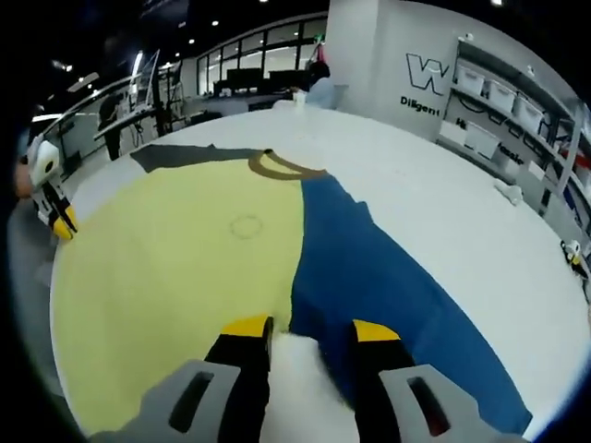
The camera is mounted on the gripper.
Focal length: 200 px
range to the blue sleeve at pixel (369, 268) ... 6.2 inches
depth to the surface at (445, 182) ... 13.3 inches
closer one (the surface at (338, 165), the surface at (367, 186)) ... the surface at (367, 186)
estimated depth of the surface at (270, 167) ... 11.1 inches
